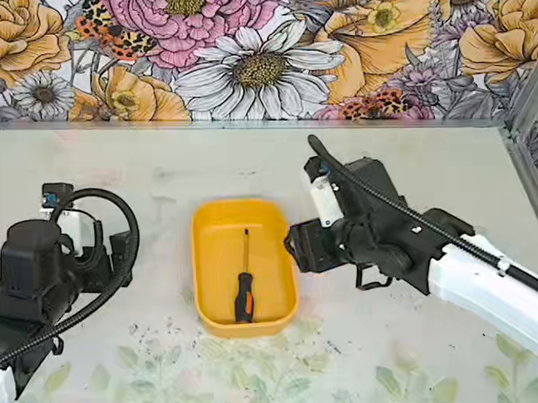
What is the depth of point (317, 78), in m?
1.193
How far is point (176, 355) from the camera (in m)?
0.918
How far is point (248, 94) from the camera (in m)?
1.221
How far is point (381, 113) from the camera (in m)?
1.276
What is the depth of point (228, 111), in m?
1.260
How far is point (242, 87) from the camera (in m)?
1.208
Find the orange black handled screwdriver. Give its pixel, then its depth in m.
(245, 303), 0.940 m
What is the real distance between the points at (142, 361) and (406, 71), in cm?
75.4
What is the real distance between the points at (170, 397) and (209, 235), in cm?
29.5
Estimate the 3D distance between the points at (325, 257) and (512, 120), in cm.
73.6
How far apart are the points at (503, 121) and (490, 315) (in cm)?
86.6
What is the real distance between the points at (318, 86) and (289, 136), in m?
0.119
